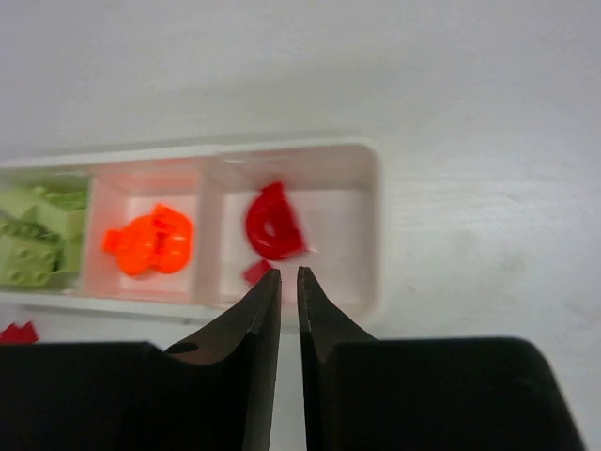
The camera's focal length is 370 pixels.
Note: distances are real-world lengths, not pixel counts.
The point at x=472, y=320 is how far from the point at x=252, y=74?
9.2 inches
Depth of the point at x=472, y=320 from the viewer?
8.8 inches
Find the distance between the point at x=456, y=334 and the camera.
8.8 inches
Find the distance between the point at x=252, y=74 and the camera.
11.3 inches
